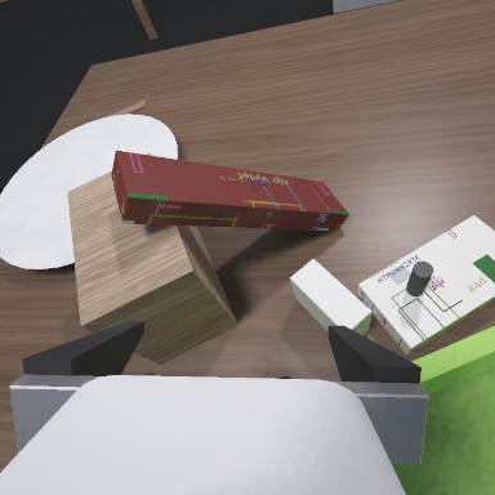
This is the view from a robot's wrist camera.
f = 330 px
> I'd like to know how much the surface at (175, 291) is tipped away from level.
90°
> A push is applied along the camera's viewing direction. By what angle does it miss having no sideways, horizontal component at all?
35°
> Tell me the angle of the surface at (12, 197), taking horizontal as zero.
16°
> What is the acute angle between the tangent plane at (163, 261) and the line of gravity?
90°
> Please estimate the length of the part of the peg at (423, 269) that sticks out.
1.3 in
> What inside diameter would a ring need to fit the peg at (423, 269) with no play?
0.5 in
